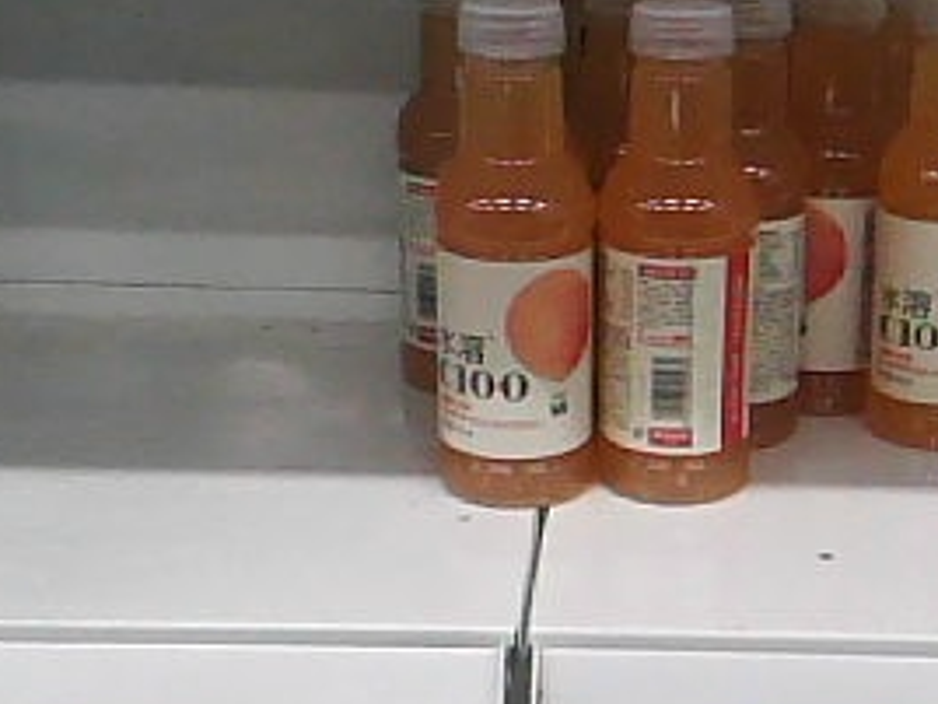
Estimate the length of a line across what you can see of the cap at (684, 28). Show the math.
Real span ≈ 3.8 cm
Edges: (631, 28), (733, 28)
Span in the image = 733 − 631 = 102 px
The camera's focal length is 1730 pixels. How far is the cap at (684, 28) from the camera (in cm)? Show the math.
Depth = focal length × real span / span in the image = 1730 × 3.8 / 102 = 64.5 cm
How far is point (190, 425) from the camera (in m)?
0.765
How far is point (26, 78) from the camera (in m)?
0.863
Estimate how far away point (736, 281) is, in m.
0.677
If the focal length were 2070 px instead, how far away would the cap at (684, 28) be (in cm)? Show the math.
Depth = focal length × real span / span in the image = 2070 × 3.8 / 102 = 77.1 cm
